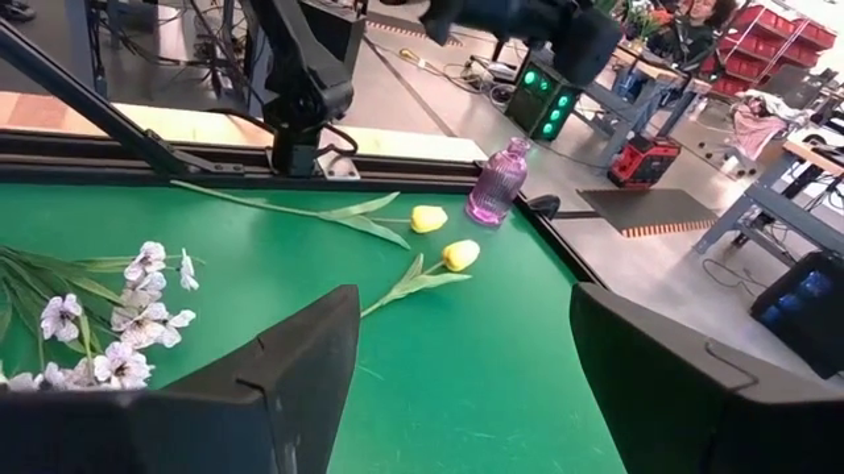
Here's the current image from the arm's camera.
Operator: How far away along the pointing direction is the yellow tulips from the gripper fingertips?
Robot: ~0.388 meters
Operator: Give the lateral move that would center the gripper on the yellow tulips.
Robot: Right 0.039 meters
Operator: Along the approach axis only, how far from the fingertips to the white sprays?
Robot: ~0.169 meters
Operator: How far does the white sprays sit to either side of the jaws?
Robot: Left 0.231 meters
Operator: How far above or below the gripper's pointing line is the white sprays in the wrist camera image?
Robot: Down 0.118 meters
